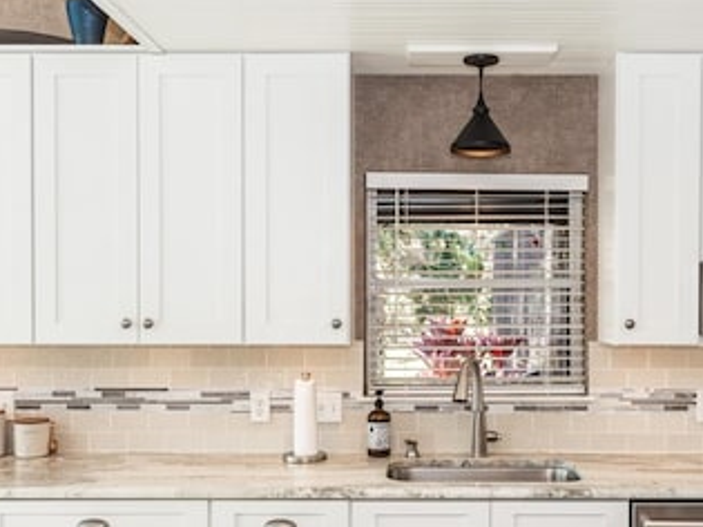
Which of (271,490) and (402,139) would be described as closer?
(271,490)

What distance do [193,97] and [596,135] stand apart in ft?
5.08

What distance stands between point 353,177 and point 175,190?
716mm

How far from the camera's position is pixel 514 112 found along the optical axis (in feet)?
11.7

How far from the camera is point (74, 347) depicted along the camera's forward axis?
143 inches

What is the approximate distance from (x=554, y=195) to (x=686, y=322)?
758mm

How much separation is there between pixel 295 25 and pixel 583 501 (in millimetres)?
1792

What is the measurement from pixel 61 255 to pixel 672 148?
219 centimetres

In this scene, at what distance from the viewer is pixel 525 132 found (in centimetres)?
356

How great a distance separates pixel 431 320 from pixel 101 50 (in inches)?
61.5

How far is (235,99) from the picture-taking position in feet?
10.7

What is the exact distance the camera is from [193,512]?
291 cm

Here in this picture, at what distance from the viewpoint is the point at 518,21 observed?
114 inches

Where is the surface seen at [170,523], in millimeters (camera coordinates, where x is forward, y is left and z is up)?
(2917, 577, -837)

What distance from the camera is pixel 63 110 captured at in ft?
10.8

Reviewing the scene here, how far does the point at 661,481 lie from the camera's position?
2878mm

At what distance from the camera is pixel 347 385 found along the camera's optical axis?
3.53 m

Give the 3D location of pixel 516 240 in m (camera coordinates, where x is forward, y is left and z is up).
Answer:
(3.57, -0.66, 0.09)

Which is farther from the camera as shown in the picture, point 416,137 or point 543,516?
point 416,137

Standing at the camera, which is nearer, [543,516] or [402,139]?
[543,516]

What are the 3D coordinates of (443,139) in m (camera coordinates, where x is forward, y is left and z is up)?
(3.58, -0.37, 0.49)
